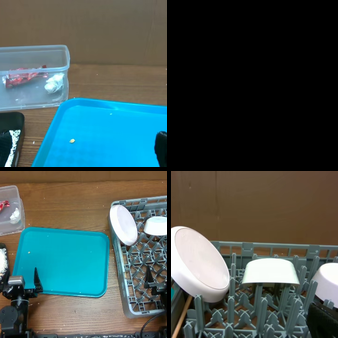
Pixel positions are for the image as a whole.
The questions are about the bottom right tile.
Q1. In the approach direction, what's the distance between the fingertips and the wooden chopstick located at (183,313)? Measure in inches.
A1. Looks like 5.6 inches.

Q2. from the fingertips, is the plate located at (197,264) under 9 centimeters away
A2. no

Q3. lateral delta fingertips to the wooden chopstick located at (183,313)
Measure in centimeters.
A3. Just about 10.0 centimeters left.

